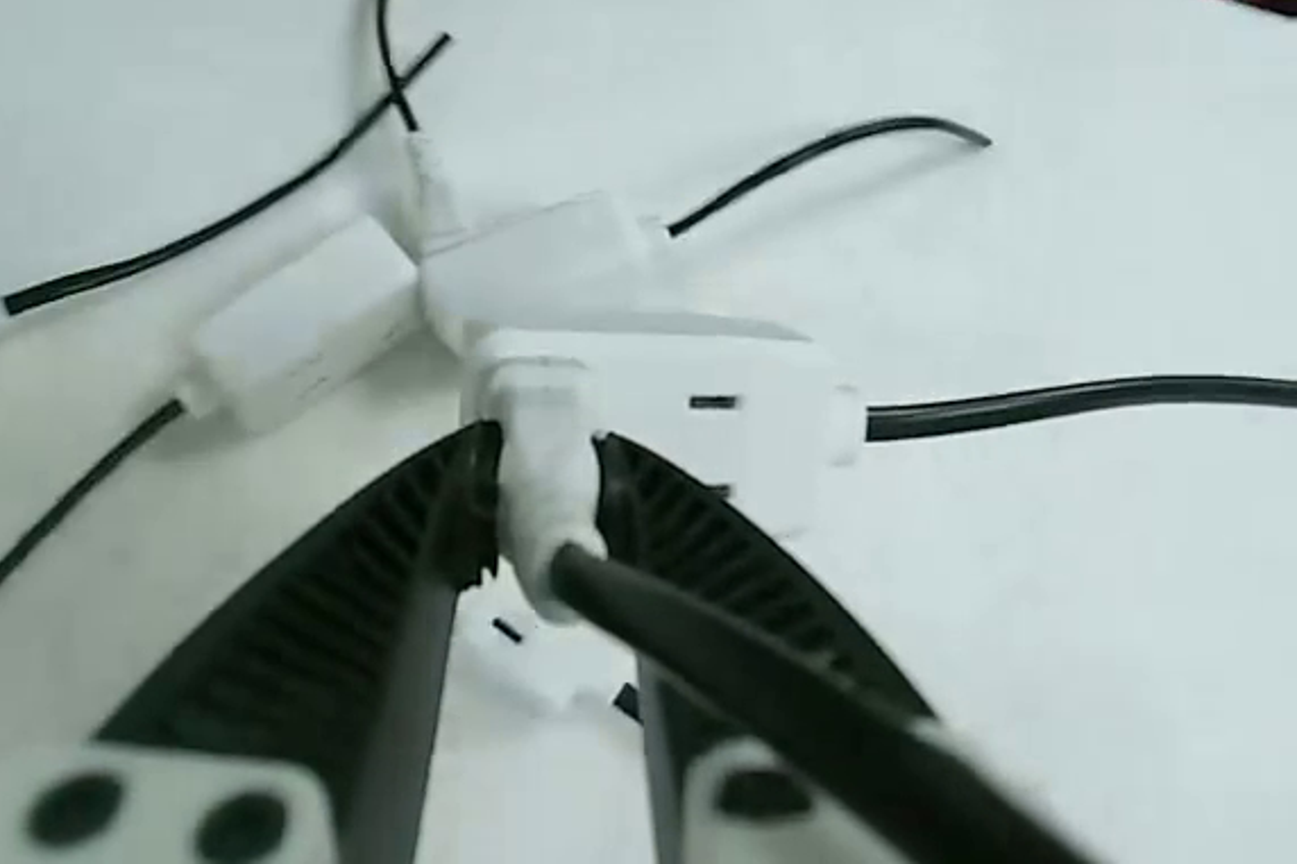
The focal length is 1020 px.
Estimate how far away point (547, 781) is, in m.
0.210
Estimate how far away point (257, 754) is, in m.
0.080
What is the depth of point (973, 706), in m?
0.229
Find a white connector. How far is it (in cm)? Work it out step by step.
Position in the image: (341, 302)
Opposite edges: (190, 409), (406, 258)
Size in pixels = √((406 − 190)² + (409 − 258)²) = 264 px
True size ≈ 6.0 cm
Depth = focal length × true size ÷ size in pixels = 1020 × 6.0 ÷ 264 = 23.2 cm
